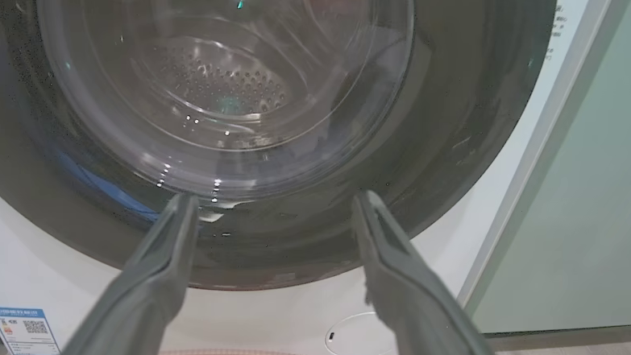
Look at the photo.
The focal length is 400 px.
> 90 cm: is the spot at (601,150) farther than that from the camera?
no
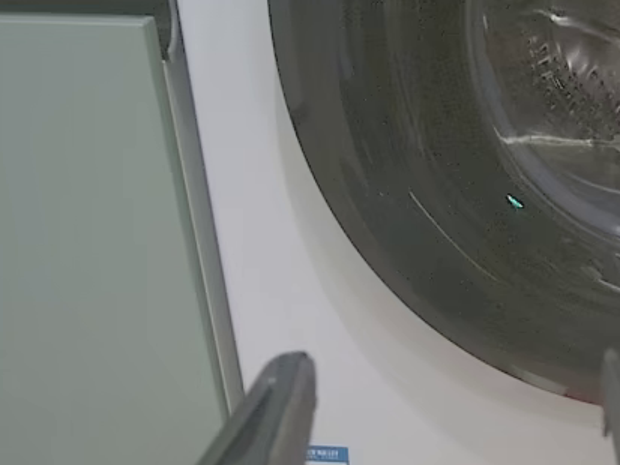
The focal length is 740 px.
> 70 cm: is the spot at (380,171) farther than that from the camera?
no
